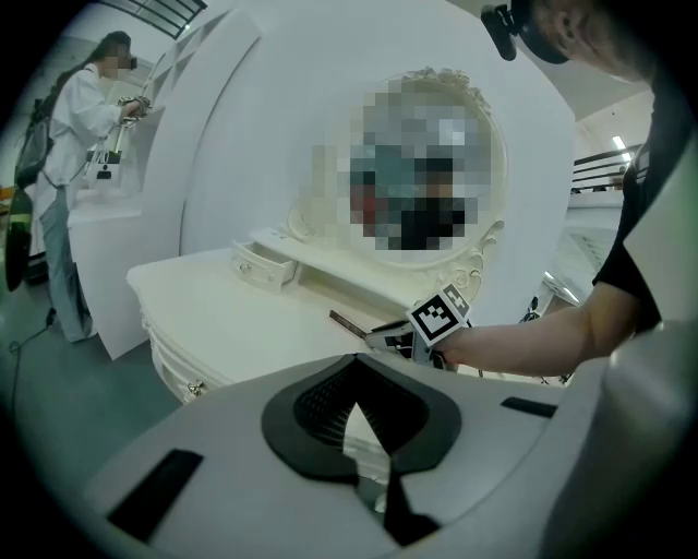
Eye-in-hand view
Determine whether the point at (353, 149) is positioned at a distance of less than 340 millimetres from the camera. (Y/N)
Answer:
N.
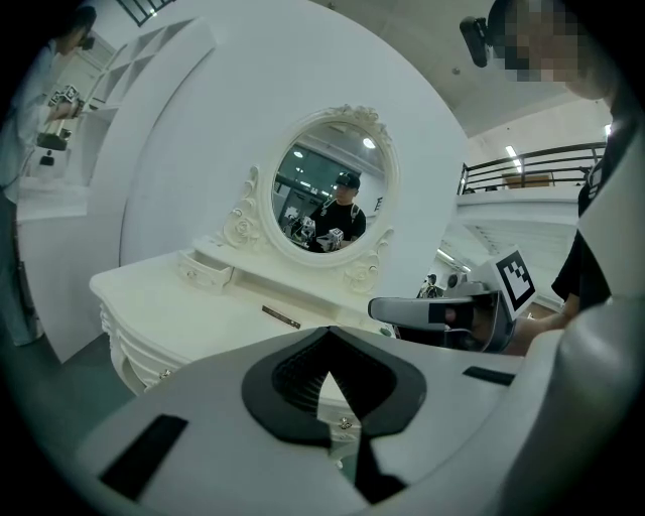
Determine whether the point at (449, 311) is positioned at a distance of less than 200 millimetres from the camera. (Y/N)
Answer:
Y.
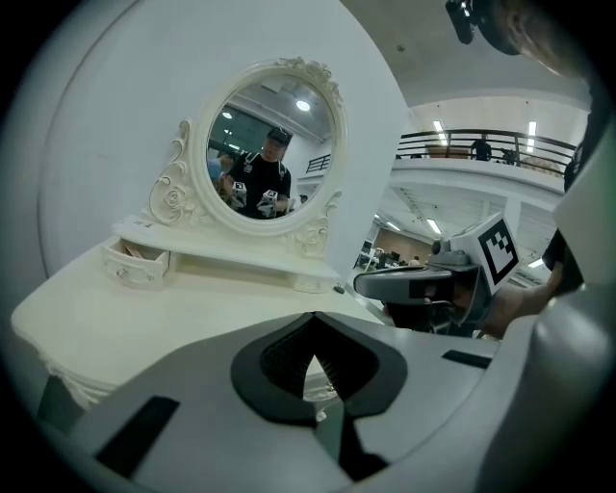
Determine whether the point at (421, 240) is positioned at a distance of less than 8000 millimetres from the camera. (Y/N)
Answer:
Y.
